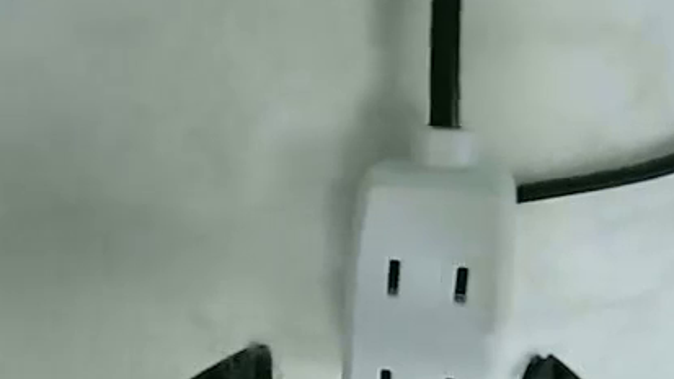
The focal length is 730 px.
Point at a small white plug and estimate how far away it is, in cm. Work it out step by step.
Position in the image: (430, 270)
Edge pixels: (349, 267), (508, 285)
Size in pixels = sqrt((508 - 349)^2 + (285 - 267)^2) = 160 px
True size ≈ 2.9 cm
Distance from the camera = focal length * true size / size in pixels = 730 * 2.9 / 160 = 13.2 cm
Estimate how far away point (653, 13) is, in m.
0.135
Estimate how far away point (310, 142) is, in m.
0.141
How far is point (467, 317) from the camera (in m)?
0.135
